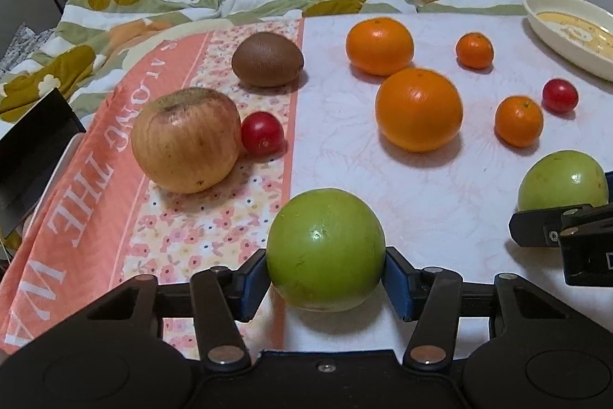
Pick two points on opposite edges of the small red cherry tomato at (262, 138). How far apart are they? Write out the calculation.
Real span ~ 3.2 cm
Edges: (257, 111), (267, 157)
Span in pixels = sqrt((267 - 257)**2 + (157 - 111)**2) = 47 px
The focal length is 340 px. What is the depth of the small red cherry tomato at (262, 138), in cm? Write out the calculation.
Depth = focal length * real span / span in pixels = 340 * 3.2 / 47 = 23.1 cm
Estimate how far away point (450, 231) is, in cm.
18.4
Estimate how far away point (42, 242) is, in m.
0.156
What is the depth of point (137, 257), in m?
0.189
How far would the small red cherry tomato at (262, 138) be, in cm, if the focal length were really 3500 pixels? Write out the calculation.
Depth = focal length * real span / span in pixels = 3500 * 3.2 / 47 = 238.3 cm
